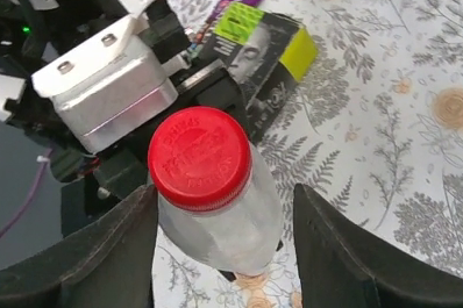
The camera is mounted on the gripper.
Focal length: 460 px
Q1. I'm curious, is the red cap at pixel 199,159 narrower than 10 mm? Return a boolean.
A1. False

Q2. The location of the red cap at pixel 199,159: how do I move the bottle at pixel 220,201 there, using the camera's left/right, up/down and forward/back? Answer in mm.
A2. left: 6, then up: 11, then forward: 3

